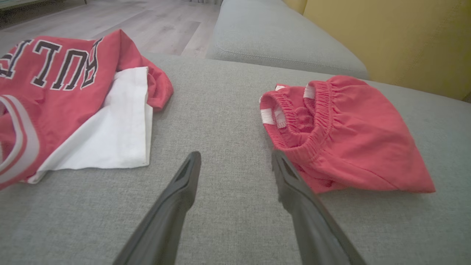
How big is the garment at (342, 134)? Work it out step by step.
Real span: about 13.9 cm
Edge pixels: (268, 134), (410, 134)
Span in pixels = 410 - 268 = 142 px
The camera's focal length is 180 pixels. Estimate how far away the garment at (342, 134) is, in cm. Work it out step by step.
Depth = focal length * real span / span in pixels = 180 * 13.9 / 142 = 17.6 cm
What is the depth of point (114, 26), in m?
1.58
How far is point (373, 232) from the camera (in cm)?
15.1
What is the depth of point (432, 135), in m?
0.25
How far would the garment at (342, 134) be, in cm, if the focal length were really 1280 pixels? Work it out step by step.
Depth = focal length * real span / span in pixels = 1280 * 13.9 / 142 = 125.3 cm
